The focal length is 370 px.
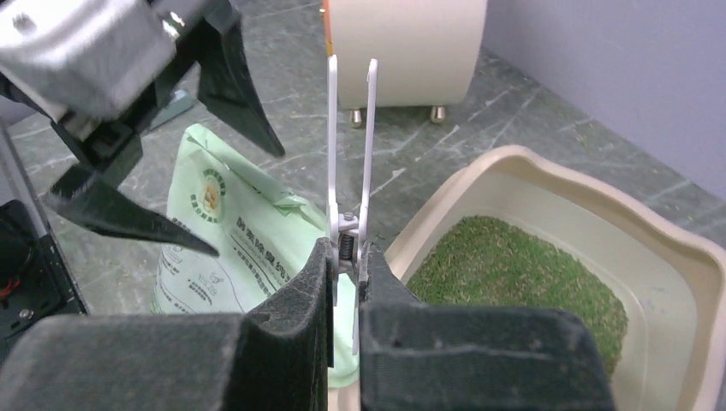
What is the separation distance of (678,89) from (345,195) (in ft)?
1.435

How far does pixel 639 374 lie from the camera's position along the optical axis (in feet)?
1.220

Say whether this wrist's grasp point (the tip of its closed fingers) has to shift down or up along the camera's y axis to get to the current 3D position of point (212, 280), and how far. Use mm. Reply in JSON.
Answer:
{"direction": "down", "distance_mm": 49}

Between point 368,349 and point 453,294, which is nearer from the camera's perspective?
point 368,349

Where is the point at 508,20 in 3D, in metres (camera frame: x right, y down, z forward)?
(0.218, -0.290, 0.582)

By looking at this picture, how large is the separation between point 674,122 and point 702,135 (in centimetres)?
3.4

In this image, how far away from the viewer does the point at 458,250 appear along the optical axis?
1.500ft

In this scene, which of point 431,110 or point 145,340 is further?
point 431,110

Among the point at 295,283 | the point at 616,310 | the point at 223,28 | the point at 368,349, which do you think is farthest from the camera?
the point at 616,310

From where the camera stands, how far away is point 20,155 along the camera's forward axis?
1.899 feet

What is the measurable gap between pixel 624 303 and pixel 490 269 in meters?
0.153

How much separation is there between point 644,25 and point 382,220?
39.4 cm

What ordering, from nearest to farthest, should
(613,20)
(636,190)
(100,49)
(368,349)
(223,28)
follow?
(368,349)
(100,49)
(223,28)
(613,20)
(636,190)

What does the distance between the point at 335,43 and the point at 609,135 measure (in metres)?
0.422

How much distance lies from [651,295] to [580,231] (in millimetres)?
97

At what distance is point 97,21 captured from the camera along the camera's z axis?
118 millimetres

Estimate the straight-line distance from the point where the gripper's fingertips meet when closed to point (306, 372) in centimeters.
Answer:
9.7

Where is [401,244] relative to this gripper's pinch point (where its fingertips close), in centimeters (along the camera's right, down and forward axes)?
(3.5, 1.9, 19.4)

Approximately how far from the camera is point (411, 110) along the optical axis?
583 mm

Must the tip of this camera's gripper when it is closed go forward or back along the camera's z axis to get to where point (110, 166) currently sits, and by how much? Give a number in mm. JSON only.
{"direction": "forward", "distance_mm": 55}

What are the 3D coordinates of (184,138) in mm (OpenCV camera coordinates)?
(-174, -61, 347)

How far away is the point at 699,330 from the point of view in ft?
0.999

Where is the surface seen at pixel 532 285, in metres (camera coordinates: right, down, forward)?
(0.191, 0.096, 0.432)

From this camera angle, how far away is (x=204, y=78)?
0.248 metres

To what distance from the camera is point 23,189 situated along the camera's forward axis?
54.3cm

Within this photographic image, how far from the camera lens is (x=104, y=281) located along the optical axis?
47.2 cm
